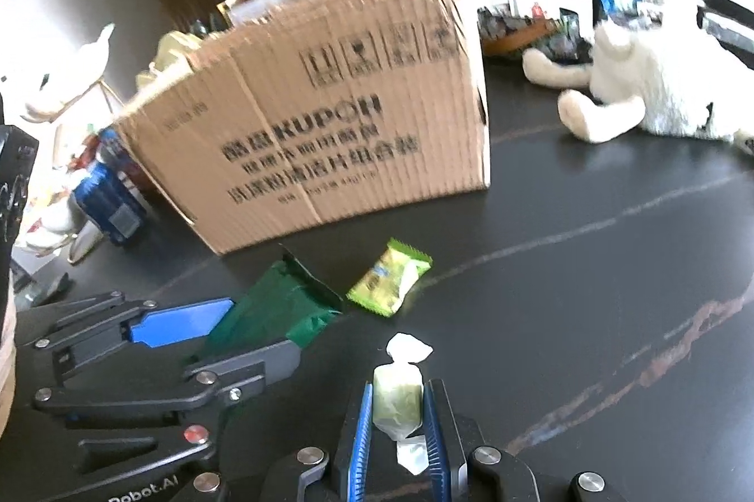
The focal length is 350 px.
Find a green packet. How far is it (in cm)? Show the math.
Location: (381, 291)
Opposite edges: (366, 309), (413, 248)
Span in the image = √((413 - 366)² + (309 - 248)²) = 77 px
Physical span ≈ 4.8 cm
Depth = focal length × physical span / span in the image = 350 × 4.8 / 77 = 21.8 cm
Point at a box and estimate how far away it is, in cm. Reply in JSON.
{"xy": [347, 104], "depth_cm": 17.7}
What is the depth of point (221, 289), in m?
0.25
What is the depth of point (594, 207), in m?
0.21
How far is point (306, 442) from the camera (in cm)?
17.3
